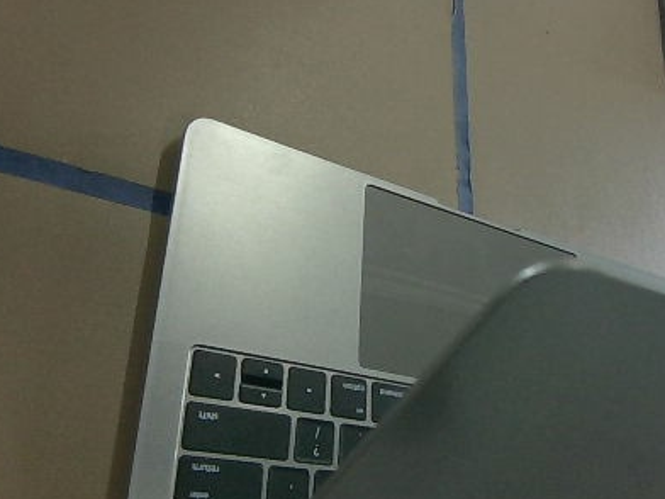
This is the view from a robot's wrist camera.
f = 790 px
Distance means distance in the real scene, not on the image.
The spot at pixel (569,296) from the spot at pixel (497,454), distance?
0.042 metres.
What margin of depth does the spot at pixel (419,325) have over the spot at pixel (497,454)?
0.193 metres.
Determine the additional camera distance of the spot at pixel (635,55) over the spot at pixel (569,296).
0.407 metres.
